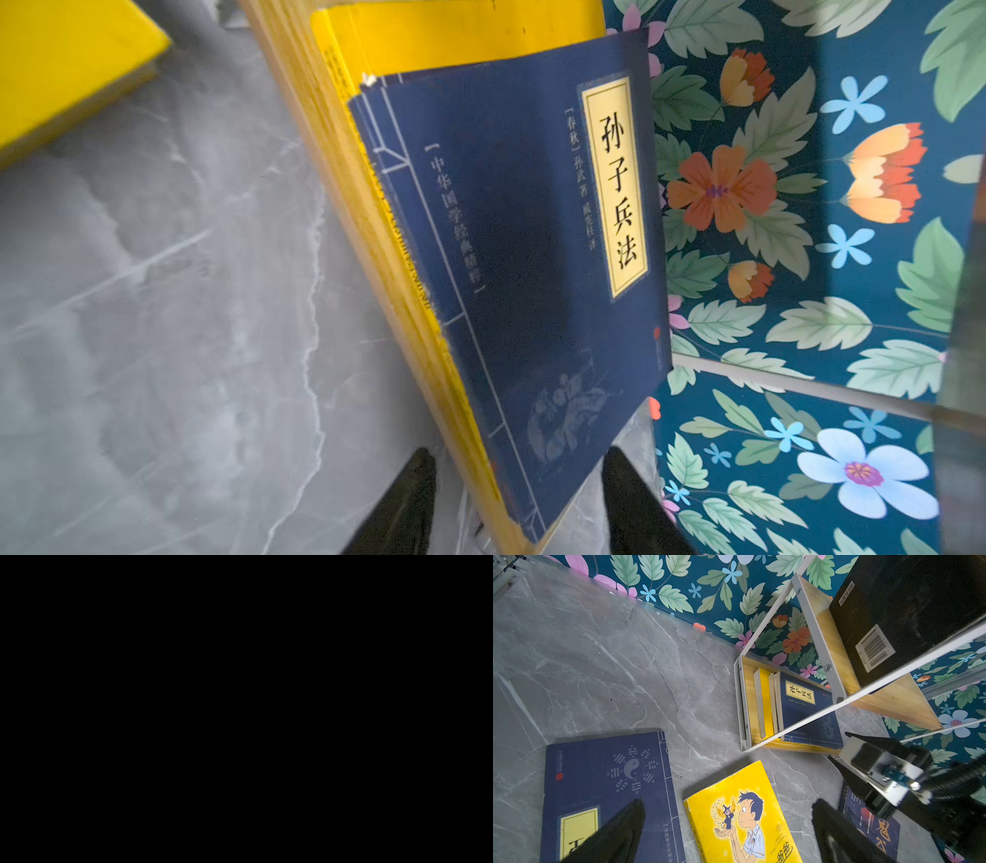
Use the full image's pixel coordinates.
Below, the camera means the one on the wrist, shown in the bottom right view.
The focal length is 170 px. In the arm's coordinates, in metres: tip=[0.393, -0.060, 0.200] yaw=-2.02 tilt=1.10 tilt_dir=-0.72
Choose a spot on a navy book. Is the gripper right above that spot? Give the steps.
Navy book: at (605, 789)
Going straight down, the gripper lands at: (665, 821)
Error right in the picture: about -0.077 m
Error up in the picture: about 0.031 m
Picture right, in the arm's axes = (cos(yaw), sin(yaw)) = (cos(-2.02), sin(-2.02)) = (-0.434, -0.901)
Picture up, in the arm's axes = (-sin(yaw), cos(yaw)) = (0.901, -0.434)
Move = error right * picture right + error up * picture up = -0.077 * (-0.434, -0.901) + 0.031 * (0.901, -0.434) = (0.061, 0.056) m
Goal = tip + move = (0.393, -0.060) + (0.061, 0.056) = (0.454, -0.004) m
Distance to move = sqrt(0.061^2 + 0.056^2) = 0.083 m
Lined up (within 0.02 m)? 0.083 >= 0.02, so no
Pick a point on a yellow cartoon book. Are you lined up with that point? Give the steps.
Yellow cartoon book: at (741, 818)
Going straight down, the gripper lands at: (665, 821)
Error right in the picture: about 0.113 m
Error up in the picture: about 0.003 m
Picture right, in the arm's axes = (cos(yaw), sin(yaw)) = (cos(-2.02), sin(-2.02)) = (-0.434, -0.901)
Picture up, in the arm's axes = (-sin(yaw), cos(yaw)) = (0.901, -0.434)
Move = error right * picture right + error up * picture up = 0.113 * (-0.434, -0.901) + 0.003 * (0.901, -0.434) = (-0.046, -0.103) m
Goal = tip + move = (0.393, -0.060) + (-0.046, -0.103) = (0.347, -0.163) m
Distance to move = sqrt((-0.046)^2 + (-0.103)^2) = 0.113 m
Lined up (within 0.02 m)? 0.113 >= 0.02, so no
